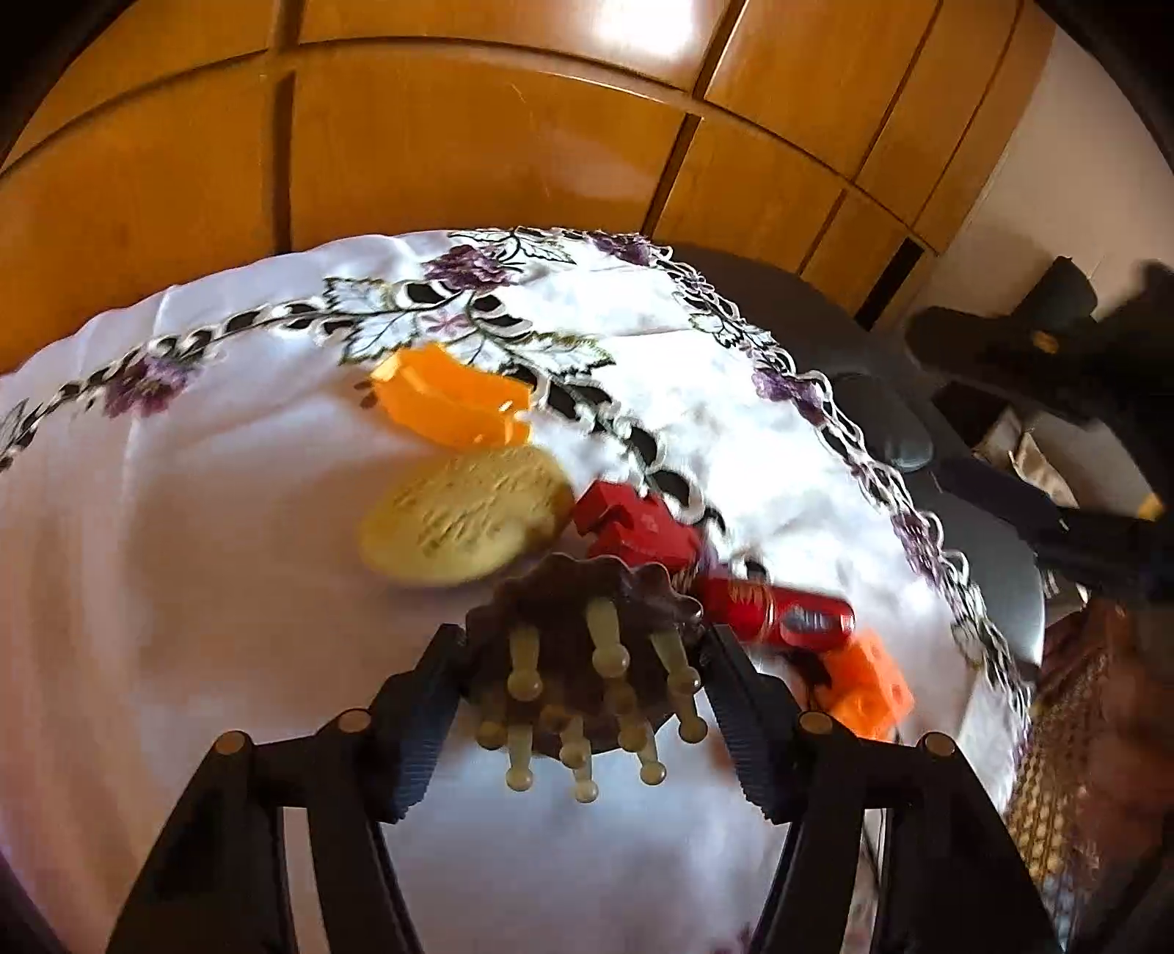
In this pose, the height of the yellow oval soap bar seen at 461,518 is 2.3 centimeters.
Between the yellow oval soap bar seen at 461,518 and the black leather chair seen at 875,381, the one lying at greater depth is the black leather chair.
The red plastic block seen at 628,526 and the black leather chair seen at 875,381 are 38.2 centimeters apart.
